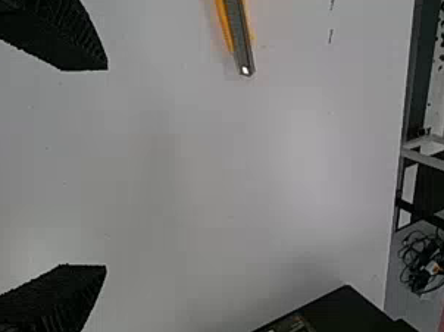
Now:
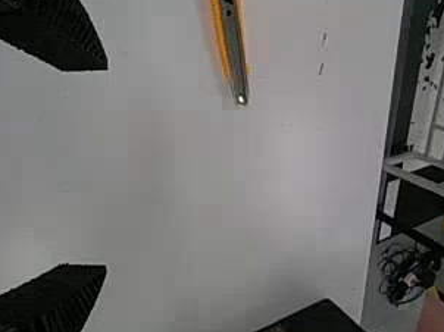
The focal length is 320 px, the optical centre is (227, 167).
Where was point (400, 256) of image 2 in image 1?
[421, 244]
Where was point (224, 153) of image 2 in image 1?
[230, 131]
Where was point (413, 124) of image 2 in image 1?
[430, 105]
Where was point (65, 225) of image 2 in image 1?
[66, 212]
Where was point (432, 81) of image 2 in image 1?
out of view
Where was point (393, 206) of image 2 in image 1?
[411, 192]
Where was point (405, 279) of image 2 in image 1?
[426, 268]
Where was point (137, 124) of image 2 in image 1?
[135, 101]
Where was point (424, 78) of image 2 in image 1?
[439, 57]
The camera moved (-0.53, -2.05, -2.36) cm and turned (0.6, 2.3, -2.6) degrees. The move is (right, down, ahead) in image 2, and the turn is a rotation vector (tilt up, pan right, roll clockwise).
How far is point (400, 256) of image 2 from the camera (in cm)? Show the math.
In image 1: (421, 244)
Lens distortion: small
With the camera's turn undone = (421, 244) rotated by (-0.6, -2.3, 2.6) degrees = (401, 254)
Disparity in y = 254 − 256 = -2 px, too small to triangulate
Estimated depth ≈ 215.9 cm
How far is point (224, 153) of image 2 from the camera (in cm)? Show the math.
In image 1: (230, 131)
Lens distortion: small
With the camera's turn undone = (230, 131) rotated by (-0.6, -2.3, 2.6) degrees = (219, 134)
Disparity in y = 134 − 153 = -19 px
Pixels from centre = 134 − 167 = -33 px
Depth = (focal length × move down − pixels from centre × move ahead) ÷ disparity = (320 × (-2.05) − (-33) × (-2.36)) ÷ (-19) = (-656 − 77.88) ÷ (-19) = -733.88 ÷ (-19) = 38.6 cm
